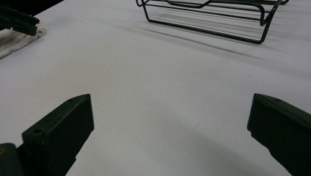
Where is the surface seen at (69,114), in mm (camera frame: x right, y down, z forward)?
(-37, 12, 69)

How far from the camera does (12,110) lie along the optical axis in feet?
0.742

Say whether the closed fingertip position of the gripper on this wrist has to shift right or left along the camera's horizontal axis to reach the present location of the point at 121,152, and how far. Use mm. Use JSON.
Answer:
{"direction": "left", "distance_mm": 40}

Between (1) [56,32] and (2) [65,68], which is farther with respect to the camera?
(1) [56,32]

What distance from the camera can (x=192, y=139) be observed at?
143 millimetres

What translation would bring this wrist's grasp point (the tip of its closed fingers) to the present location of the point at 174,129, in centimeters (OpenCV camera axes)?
(1.0, 3.3, 4.1)

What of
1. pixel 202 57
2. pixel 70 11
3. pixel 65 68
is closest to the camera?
pixel 202 57

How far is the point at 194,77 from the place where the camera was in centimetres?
19.0

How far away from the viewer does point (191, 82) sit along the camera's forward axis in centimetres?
18.6

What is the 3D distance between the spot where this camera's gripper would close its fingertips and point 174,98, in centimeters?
6.6

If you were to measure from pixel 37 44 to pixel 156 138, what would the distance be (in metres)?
0.368

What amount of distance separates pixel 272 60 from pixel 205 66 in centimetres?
7.5

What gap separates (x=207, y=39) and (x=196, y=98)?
10.7 centimetres

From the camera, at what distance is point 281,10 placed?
0.777 feet

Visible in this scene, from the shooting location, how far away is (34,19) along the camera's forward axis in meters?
0.376

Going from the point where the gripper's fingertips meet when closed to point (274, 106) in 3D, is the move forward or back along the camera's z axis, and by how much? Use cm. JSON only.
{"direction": "back", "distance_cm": 4.0}

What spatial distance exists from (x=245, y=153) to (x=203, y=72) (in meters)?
0.098

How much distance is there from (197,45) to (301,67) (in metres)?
0.118

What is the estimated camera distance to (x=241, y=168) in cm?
12.1

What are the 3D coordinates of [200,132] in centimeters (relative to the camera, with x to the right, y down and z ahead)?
(4.2, 4.1, 14.6)

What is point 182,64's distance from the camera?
0.689 feet

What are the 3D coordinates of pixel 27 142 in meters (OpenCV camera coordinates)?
(-0.045, 0.019, 0.055)

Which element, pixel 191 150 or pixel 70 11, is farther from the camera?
pixel 70 11

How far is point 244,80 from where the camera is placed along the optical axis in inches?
6.77

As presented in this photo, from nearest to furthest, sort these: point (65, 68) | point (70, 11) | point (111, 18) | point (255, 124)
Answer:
1. point (255, 124)
2. point (65, 68)
3. point (111, 18)
4. point (70, 11)

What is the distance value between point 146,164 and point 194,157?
0.041 meters

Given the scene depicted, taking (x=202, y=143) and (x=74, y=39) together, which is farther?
(x=74, y=39)
